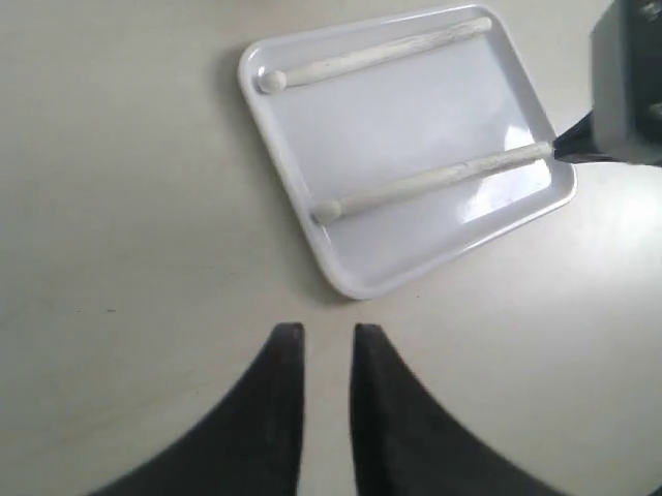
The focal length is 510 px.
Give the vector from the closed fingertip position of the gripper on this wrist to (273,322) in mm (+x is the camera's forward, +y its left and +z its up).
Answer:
(202, 37, -30)

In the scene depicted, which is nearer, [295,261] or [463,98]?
[295,261]

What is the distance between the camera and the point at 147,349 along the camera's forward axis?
28.9cm

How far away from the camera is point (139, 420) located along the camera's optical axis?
0.917ft

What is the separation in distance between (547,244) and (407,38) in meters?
0.21

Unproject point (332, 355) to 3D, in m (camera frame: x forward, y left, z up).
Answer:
(0.331, -0.002, -0.085)

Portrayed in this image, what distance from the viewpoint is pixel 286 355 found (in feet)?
0.32

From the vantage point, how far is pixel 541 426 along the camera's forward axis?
37.9cm

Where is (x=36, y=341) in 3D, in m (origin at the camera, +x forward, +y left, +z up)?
(0.270, 0.154, -0.061)

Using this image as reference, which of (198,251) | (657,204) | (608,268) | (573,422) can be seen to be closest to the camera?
(198,251)

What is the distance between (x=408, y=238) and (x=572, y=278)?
159mm

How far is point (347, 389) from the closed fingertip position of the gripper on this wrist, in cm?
22.2

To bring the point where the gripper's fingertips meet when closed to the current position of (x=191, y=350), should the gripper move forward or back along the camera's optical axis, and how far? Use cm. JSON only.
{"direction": "forward", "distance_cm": 17.9}

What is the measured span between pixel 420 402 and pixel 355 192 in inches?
11.30

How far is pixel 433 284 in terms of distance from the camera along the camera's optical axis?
0.38m

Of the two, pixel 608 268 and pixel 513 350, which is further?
pixel 608 268

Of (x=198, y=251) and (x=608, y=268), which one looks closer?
(x=198, y=251)

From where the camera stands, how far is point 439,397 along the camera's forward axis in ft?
1.16

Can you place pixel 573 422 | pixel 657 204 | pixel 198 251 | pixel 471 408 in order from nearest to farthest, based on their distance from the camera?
pixel 198 251, pixel 471 408, pixel 573 422, pixel 657 204

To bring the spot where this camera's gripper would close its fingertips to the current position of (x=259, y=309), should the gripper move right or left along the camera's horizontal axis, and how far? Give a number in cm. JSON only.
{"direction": "left", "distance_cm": 4.6}

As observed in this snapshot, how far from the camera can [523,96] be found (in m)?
0.46

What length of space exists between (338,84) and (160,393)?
0.24 m

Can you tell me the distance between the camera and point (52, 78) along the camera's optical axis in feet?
1.00

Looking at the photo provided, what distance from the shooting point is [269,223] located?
1.104 feet

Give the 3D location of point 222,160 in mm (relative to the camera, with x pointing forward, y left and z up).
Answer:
(335, 70, 43)

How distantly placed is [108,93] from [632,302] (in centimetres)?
44.7

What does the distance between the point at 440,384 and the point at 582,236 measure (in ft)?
0.65
